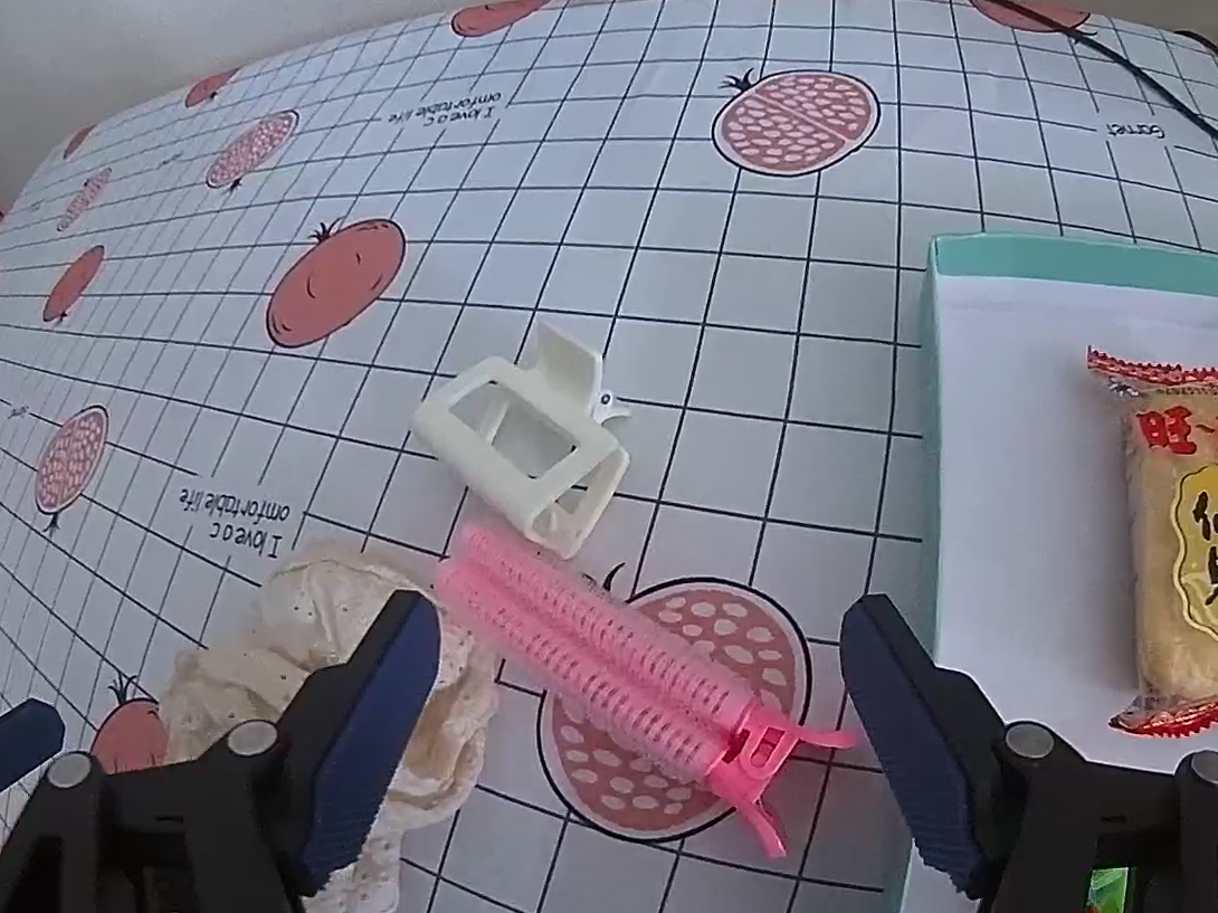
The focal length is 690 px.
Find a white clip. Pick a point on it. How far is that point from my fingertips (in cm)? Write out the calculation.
Where the fingertips would meet: at (640, 608), depth: about 12.9 cm
White clip: at (531, 464), depth: about 17.3 cm
Ahead = object depth - fingertip depth = 17.3 - 12.9 = 4.4 cm
Right of the fingertips: about -2.7 cm
Down from the fingertips: about -2.5 cm
Total distance = sqrt(ahead^2 + right^2 + down^2) = sqrt(4.4^2 + (-2.7)^2 + (-2.5)^2) = 5.7 cm
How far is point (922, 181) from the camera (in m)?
0.218
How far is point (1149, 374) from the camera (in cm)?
14.6
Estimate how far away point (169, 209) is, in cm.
35.5
